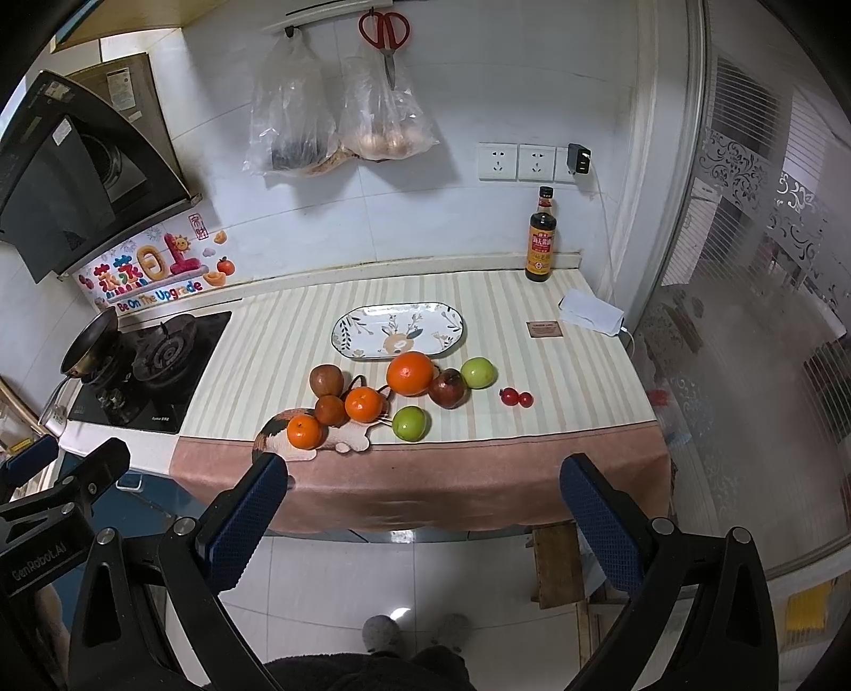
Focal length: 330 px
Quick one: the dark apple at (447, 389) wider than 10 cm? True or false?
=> False
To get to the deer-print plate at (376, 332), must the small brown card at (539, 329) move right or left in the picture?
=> left
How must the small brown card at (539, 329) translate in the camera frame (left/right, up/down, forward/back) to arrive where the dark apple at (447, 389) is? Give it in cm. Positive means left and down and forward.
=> 20.9, 11.4, -14.1
